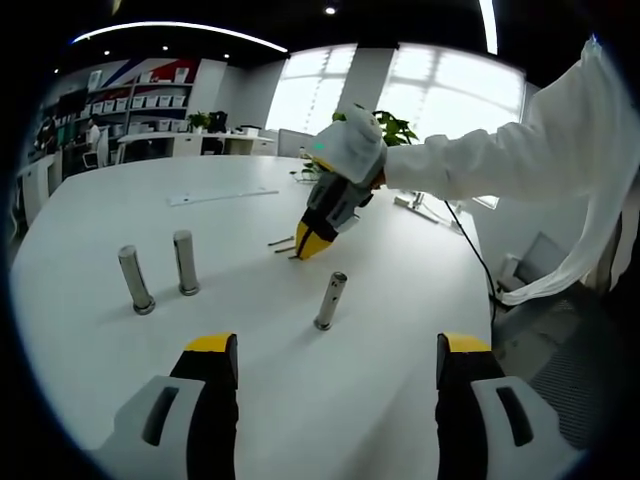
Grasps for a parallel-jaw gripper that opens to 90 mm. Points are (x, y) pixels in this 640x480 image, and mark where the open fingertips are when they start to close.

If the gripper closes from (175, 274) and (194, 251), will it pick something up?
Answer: Yes

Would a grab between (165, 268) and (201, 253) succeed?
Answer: Yes

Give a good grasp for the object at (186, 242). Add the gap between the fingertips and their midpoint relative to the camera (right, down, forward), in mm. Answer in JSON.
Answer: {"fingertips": [[166, 264], [204, 259]], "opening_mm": 42, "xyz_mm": [-145, 18, 170]}

